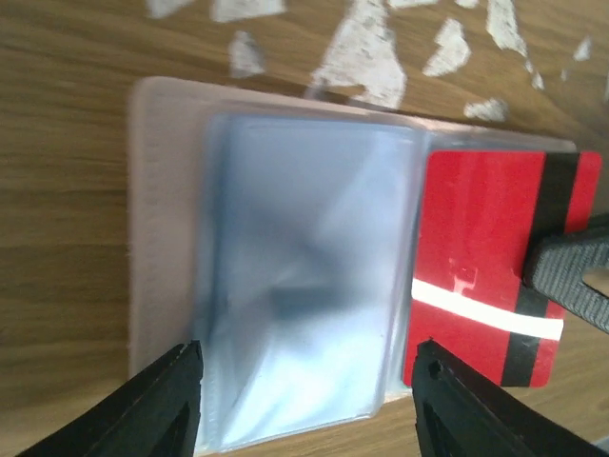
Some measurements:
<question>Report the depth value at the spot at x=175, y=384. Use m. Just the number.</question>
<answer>0.083</answer>
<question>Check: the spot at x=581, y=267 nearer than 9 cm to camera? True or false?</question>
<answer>false</answer>
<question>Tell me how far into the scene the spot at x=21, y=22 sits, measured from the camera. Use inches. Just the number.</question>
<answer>2.8</answer>
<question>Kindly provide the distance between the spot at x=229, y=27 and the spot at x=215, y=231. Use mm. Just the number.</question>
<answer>49</answer>
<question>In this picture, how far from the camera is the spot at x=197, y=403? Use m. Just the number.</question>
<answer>0.100</answer>
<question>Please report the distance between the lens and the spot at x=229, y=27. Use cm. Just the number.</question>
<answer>8.6</answer>
